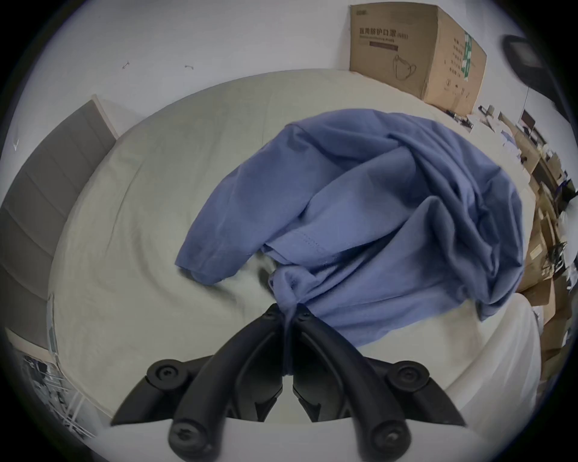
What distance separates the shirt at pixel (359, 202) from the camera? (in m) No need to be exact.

0.13 metres

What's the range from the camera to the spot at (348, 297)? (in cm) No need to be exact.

12 centimetres

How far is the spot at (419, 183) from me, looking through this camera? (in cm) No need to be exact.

14 centimetres

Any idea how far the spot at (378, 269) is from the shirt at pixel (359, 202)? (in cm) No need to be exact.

6 centimetres

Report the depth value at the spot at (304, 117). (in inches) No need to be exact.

10 inches

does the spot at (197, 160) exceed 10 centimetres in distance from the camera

yes

